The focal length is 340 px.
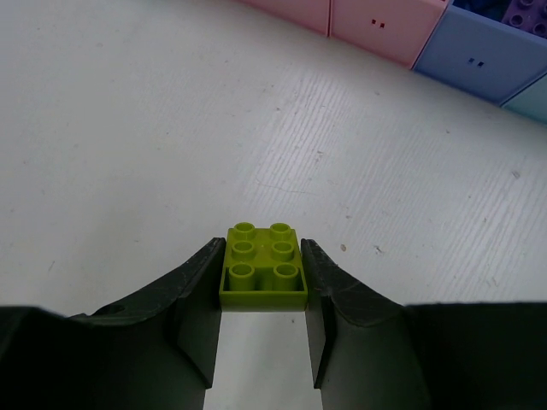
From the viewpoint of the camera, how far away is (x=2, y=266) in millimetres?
296

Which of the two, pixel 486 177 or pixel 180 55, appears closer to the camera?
pixel 486 177

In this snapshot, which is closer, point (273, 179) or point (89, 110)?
point (273, 179)

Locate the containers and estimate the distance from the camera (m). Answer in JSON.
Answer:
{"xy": [376, 20], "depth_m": 0.238}

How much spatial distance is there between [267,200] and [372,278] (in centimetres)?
10.4

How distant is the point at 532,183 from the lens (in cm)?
25.5

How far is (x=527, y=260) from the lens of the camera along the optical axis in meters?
0.25

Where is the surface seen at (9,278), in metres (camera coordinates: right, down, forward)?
(-0.237, 0.062, 0.294)

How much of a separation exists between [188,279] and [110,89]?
0.27 metres

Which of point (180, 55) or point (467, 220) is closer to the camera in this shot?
point (467, 220)

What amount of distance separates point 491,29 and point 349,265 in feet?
0.59

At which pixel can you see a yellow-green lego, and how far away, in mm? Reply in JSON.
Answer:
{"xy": [263, 278], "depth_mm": 125}

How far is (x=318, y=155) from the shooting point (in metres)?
0.27

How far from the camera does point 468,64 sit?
235mm

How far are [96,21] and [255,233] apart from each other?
29.1cm

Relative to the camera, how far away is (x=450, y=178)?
0.26 metres

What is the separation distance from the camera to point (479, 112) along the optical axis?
263mm

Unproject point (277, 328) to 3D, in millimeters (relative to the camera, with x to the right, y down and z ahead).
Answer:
(1, 94, 266)

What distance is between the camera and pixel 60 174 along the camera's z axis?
29.8 centimetres
